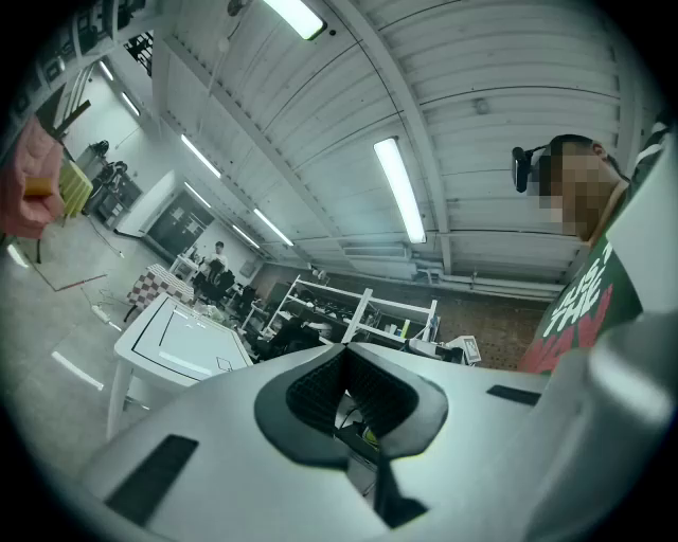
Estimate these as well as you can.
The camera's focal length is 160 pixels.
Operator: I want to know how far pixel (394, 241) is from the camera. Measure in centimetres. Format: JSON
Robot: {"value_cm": 263.7}
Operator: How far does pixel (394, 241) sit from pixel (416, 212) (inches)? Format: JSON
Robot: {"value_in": 44.9}
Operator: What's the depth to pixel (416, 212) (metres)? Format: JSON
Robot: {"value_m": 1.512}
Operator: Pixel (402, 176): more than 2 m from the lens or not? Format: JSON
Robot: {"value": false}
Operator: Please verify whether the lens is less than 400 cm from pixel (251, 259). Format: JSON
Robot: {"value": false}
